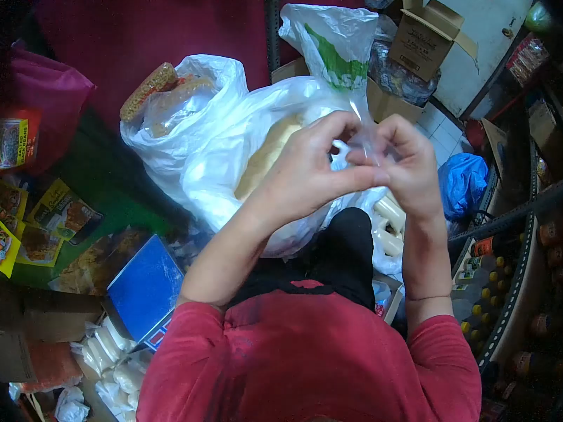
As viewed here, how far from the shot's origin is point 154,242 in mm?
591

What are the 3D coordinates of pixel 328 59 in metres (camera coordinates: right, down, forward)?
(0.180, -0.600, 0.687)

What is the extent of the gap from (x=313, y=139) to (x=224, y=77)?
496 mm

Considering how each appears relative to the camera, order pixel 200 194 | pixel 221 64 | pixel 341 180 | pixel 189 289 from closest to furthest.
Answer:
1. pixel 341 180
2. pixel 189 289
3. pixel 200 194
4. pixel 221 64

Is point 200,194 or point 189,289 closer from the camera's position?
point 189,289

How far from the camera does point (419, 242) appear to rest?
0.22 metres

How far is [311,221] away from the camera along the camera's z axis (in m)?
0.41

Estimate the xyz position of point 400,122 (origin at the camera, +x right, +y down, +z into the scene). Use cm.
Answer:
(10.3, -7.9, 15.8)

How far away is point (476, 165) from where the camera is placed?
739mm

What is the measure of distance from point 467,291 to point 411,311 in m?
0.38

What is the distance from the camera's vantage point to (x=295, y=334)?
0.23 m

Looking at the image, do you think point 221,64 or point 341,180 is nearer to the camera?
point 341,180

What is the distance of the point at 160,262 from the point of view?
0.57 meters

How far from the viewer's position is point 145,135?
0.39 m

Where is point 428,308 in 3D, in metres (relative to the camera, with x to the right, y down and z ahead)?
(0.212, 0.140, 0.236)

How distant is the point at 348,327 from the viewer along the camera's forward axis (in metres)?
0.24

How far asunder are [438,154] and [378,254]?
3.425 ft

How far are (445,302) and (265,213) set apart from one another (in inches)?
11.87

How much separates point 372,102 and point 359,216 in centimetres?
85.4

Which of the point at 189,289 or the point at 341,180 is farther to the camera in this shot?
the point at 189,289

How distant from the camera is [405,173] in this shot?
172 millimetres

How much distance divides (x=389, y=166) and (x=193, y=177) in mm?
308

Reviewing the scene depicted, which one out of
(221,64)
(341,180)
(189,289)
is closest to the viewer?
(341,180)
